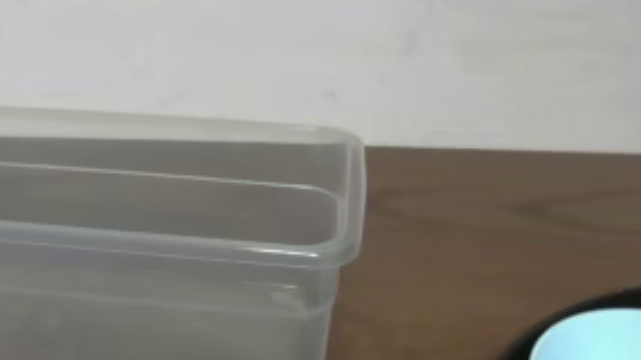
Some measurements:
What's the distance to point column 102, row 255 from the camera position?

11.2 in.

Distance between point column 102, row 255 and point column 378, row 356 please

6.6 in.

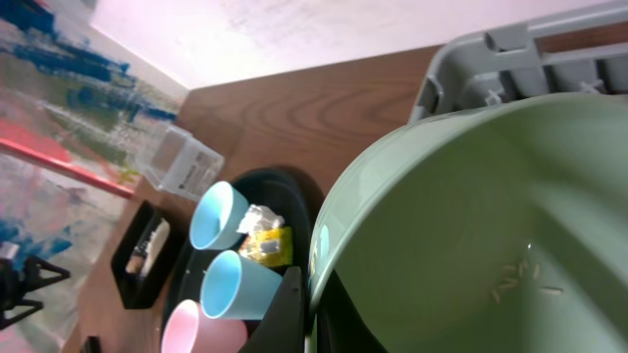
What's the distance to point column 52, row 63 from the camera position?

36.4 in.

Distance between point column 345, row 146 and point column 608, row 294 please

14.0 in.

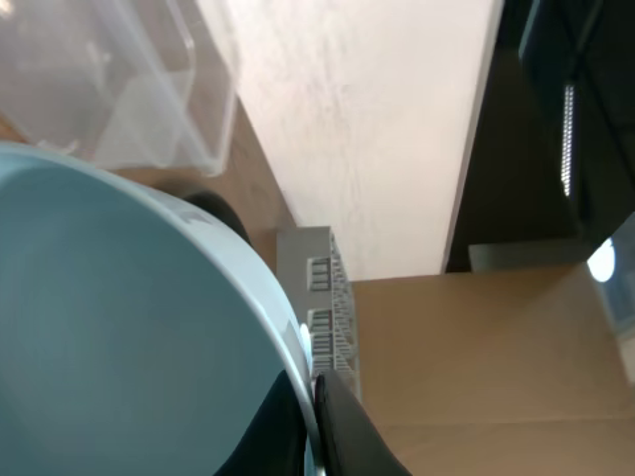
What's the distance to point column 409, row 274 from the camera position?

50.7 in.

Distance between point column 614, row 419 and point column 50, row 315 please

51.4 in.

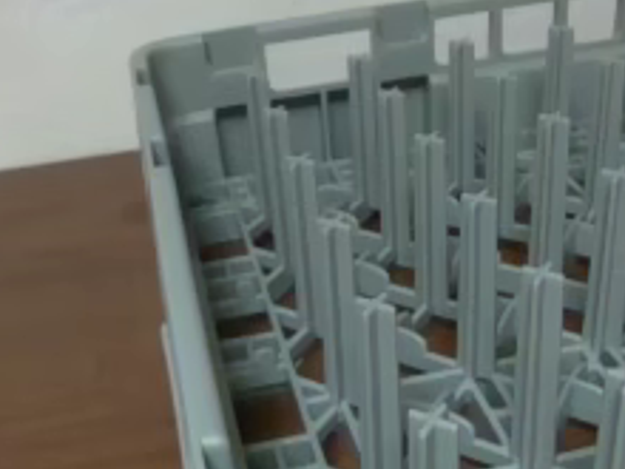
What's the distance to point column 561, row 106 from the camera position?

19.1 in.

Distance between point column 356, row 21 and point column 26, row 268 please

8.6 in.

